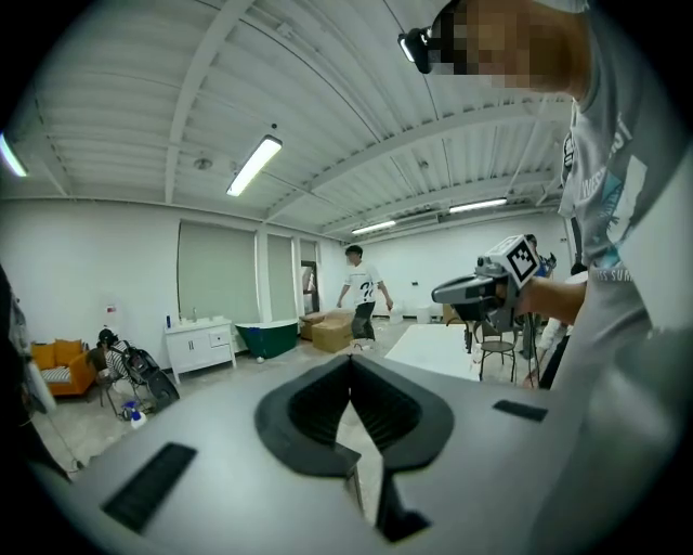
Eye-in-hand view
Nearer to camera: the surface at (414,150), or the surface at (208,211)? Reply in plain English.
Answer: The nearer one is the surface at (414,150).
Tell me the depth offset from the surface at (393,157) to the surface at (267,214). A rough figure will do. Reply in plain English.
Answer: The surface at (267,214) is farther by 114 cm.
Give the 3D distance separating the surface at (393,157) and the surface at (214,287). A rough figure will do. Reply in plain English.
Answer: My estimate is 357 cm.
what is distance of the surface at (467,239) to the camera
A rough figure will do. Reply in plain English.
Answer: 373 cm.
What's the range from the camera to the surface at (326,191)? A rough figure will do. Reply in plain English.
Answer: It's 264 cm away.
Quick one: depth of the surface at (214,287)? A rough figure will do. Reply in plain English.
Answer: Looks like 247 cm.
